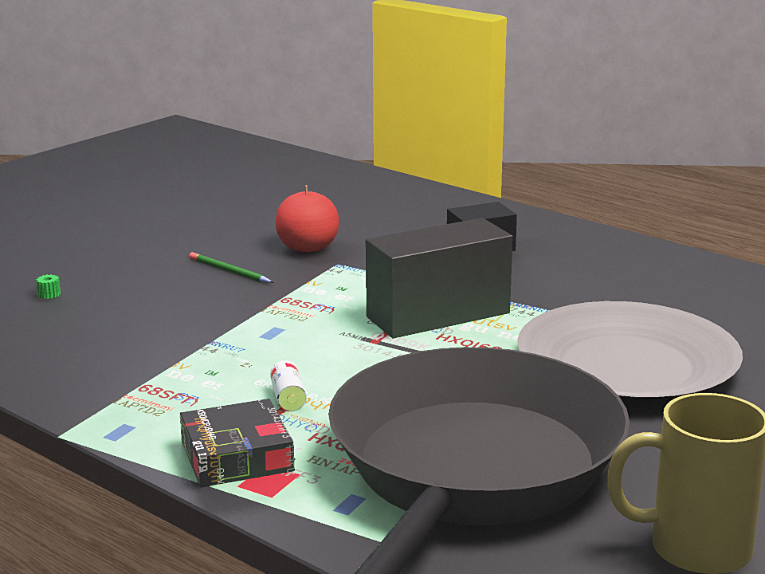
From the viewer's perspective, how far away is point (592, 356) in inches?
49.58

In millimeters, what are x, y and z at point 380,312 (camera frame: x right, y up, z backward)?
(-2, -26, -1321)

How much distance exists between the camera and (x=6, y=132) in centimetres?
453.5

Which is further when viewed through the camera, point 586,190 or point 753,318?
point 586,190

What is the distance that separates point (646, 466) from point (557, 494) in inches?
4.83

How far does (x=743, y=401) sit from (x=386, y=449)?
29.7cm

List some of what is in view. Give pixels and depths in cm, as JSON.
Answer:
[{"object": "box", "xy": [437, 277], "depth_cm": 130.5}, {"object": "gear", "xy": [48, 286], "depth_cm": 139.8}]

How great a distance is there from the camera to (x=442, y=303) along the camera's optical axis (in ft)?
4.326

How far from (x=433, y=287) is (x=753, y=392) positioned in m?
0.317

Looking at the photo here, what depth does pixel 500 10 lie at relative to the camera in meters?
4.266

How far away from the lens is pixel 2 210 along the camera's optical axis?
5.435ft

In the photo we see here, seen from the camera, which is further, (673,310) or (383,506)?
(673,310)

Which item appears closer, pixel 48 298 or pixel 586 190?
pixel 48 298

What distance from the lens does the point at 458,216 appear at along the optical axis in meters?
1.500

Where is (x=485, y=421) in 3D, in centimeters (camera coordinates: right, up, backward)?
(8.8, -11.5, -114.5)

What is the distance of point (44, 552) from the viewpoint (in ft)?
7.811

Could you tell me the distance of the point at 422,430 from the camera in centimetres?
113.1

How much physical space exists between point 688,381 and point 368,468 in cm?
35.4
